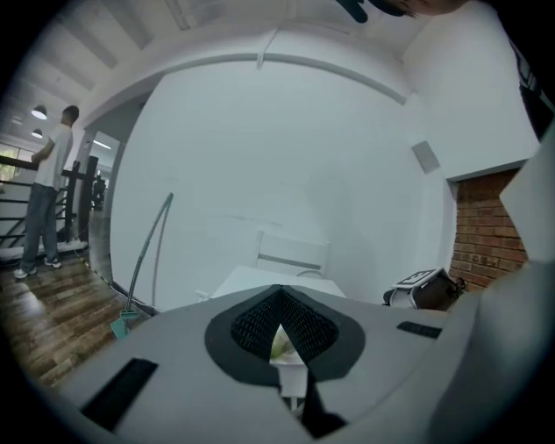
true distance pixel (x=195, y=156) to pixel (x=245, y=168) ... 12.2 inches
camera depth of pixel (x=295, y=206) ... 24.6 inches
pixel (x=161, y=218) camera distance ... 24.1 inches
pixel (x=357, y=190) z distance from camera ... 24.6 inches
camera depth of pixel (x=195, y=156) ... 24.4 inches
